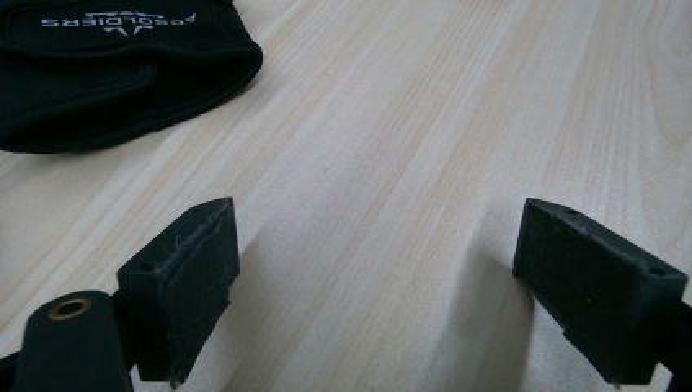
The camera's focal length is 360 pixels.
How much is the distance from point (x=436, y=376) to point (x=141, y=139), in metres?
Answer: 0.120
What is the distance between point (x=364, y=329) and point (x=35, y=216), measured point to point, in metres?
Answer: 0.107
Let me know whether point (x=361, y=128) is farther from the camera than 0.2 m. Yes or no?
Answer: no
